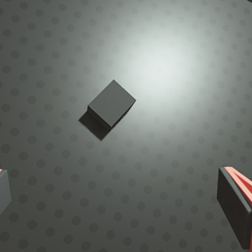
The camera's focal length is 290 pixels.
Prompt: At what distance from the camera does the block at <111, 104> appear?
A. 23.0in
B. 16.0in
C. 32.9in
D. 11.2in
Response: D. 11.2in

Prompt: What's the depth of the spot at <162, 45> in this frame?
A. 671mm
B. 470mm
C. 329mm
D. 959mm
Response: C. 329mm

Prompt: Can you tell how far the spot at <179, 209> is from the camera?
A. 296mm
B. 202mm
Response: A. 296mm

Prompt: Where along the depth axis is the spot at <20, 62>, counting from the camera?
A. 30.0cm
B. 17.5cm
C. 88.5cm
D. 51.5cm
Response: A. 30.0cm

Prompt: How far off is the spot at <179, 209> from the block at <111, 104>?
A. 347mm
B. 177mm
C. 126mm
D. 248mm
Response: C. 126mm

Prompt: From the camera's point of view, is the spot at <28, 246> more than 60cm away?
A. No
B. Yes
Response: A. No

